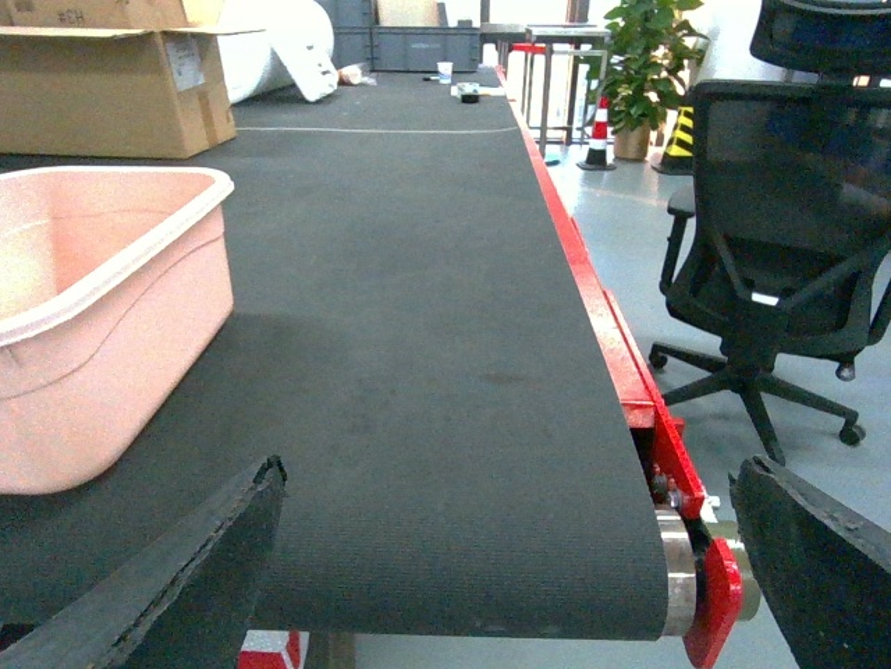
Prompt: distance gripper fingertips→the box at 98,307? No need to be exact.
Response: From the fingertips, the distance to the box at 98,307 comes to 35 centimeters.

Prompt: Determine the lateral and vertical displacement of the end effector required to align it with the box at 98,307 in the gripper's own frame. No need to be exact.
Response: To line the gripper up with the box at 98,307 in its own frame, it should move 24 centimeters to the left and 8 centimeters down.

